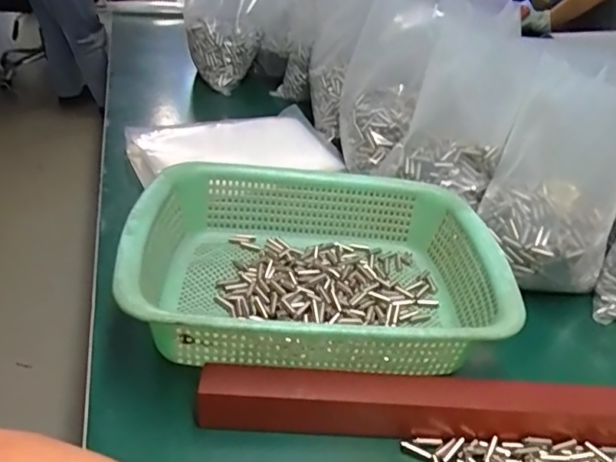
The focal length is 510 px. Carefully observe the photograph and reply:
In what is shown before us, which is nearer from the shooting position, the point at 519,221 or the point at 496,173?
the point at 519,221

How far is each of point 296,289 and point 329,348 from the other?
0.313ft

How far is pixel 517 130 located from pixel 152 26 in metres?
0.87

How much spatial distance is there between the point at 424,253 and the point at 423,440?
0.21 metres

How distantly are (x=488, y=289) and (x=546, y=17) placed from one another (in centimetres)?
120.1

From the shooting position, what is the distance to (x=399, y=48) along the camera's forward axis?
63.0cm

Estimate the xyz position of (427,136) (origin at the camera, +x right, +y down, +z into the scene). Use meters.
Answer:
(0.128, -0.101, 0.550)

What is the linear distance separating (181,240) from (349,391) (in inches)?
8.69

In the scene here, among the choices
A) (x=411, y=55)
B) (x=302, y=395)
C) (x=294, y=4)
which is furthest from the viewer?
(x=294, y=4)

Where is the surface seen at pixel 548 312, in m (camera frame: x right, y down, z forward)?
(0.249, 0.084, 0.522)

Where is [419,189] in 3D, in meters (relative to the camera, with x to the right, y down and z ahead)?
(0.111, -0.041, 0.508)

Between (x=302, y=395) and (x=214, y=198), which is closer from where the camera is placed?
(x=302, y=395)

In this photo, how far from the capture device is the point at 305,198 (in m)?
0.51

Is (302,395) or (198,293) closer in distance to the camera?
(302,395)

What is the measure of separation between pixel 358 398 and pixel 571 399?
0.15 meters

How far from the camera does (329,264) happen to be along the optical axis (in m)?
0.48

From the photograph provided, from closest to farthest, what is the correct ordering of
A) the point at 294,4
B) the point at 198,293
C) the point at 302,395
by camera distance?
the point at 302,395 < the point at 198,293 < the point at 294,4

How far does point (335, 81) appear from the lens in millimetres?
729

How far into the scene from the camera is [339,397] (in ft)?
1.12

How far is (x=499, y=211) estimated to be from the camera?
0.48m

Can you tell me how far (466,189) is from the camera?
1.740 feet

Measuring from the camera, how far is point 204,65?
84.0 centimetres

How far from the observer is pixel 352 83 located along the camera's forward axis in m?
0.65
